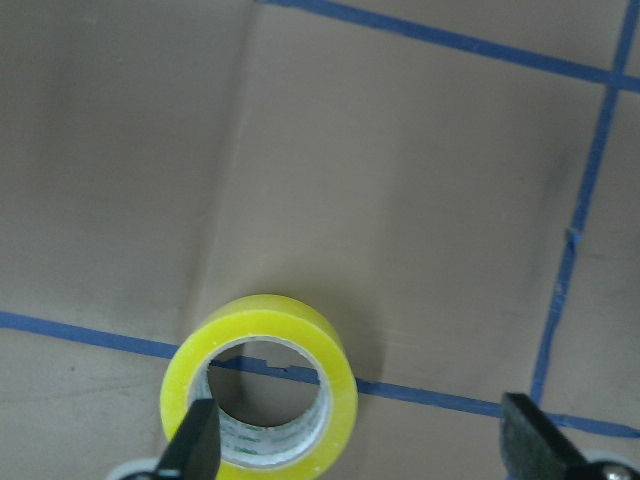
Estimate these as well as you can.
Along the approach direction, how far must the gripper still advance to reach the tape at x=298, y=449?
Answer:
That'd be 4 in.
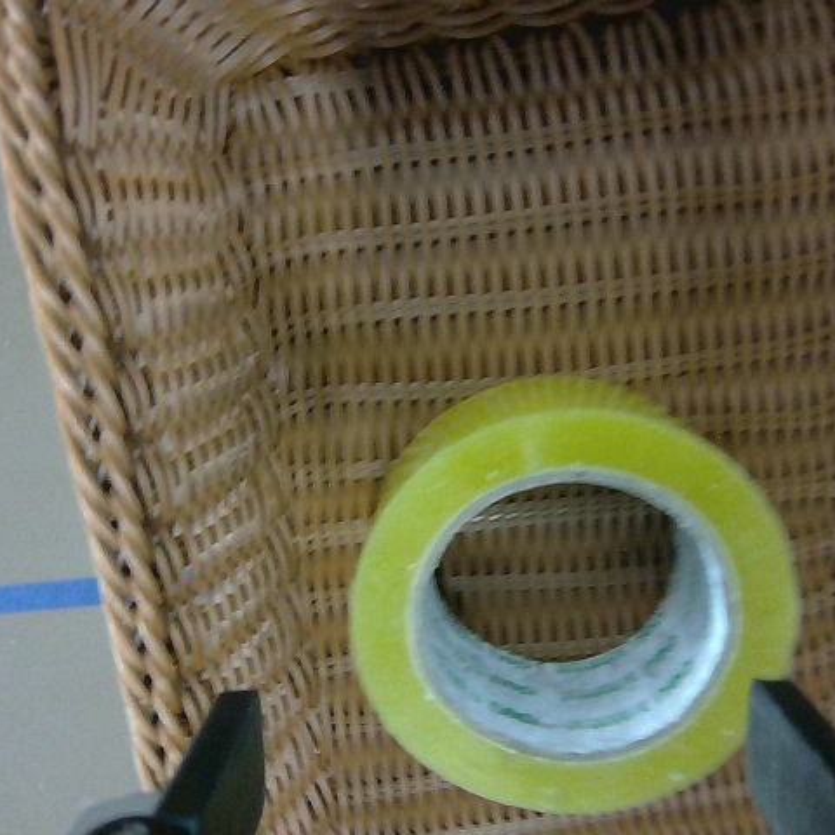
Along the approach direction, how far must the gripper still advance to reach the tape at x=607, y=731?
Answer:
That'd be 2 in.
